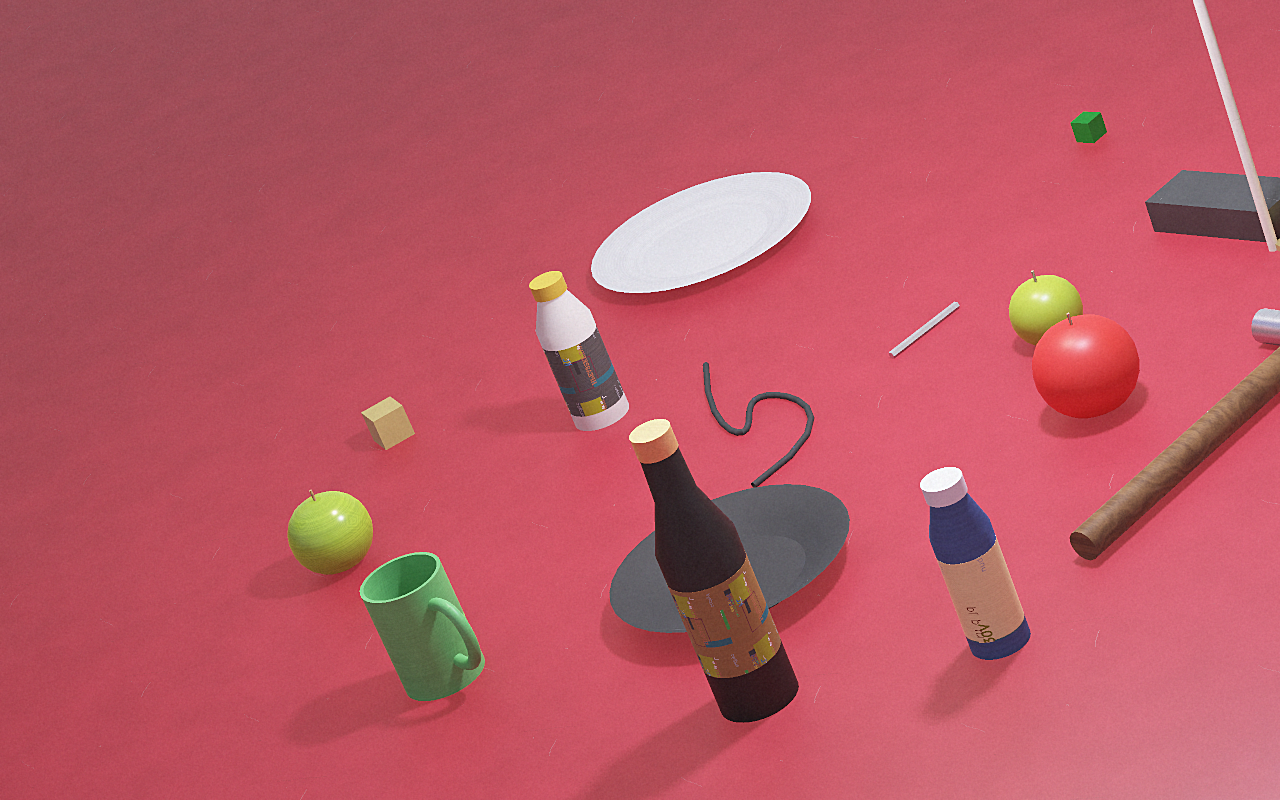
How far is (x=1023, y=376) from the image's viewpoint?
2.598m

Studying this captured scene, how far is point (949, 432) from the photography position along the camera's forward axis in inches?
100.85

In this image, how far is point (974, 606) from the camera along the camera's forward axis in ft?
7.340

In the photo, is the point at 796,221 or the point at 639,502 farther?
the point at 796,221

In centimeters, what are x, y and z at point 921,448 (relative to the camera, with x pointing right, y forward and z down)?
(22.3, 255.5, 3.8)

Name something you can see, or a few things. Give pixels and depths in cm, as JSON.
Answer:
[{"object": "plate", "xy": [701, 232], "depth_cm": 306.1}, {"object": "mug", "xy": [422, 626], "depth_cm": 245.7}]

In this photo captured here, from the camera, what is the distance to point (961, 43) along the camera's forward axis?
127.79 inches

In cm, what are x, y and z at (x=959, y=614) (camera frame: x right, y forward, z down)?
(22.3, 225.3, 15.0)

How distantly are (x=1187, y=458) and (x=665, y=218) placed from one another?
2.823 ft

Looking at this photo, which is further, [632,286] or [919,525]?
[632,286]

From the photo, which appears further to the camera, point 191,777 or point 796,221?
point 796,221

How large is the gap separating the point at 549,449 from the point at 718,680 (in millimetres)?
539

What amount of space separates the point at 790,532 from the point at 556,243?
746 mm

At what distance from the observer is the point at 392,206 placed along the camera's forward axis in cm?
341.7

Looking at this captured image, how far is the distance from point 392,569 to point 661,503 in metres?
0.343

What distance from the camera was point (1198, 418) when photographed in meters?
2.443

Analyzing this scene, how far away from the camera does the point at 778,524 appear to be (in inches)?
99.03

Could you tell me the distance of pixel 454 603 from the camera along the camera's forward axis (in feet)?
8.125
